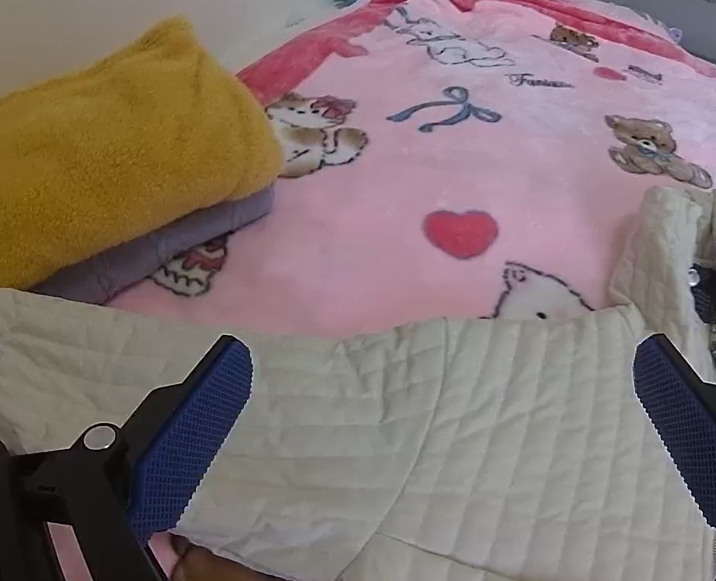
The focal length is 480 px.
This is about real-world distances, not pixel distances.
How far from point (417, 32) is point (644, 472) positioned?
3.220ft

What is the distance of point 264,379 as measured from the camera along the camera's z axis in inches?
13.37

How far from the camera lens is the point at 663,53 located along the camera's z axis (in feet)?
3.178

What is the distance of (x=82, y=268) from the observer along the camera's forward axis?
0.406 m

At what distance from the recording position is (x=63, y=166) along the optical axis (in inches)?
14.22

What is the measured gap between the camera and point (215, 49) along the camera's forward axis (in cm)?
90.4

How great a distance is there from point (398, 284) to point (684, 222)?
30.7 cm

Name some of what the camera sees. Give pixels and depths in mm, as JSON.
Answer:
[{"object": "grey garment", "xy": [190, 237], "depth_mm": 472}, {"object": "mustard fleece garment", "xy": [75, 177], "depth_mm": 364}, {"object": "pink blanket", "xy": [521, 123], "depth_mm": 684}, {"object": "cream quilted jacket", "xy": [521, 463], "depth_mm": 297}]

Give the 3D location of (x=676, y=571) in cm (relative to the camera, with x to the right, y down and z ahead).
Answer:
(20.1, 20.9, 23.2)

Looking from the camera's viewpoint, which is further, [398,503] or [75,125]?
[75,125]

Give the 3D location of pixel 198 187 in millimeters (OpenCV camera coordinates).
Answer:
(-153, -91, 426)

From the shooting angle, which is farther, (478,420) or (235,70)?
(235,70)

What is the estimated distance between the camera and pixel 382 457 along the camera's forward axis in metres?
0.301

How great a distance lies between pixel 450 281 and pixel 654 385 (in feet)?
1.211

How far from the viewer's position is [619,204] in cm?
55.1

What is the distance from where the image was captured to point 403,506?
0.279 meters

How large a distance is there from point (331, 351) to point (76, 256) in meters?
0.248

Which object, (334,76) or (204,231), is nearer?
(204,231)
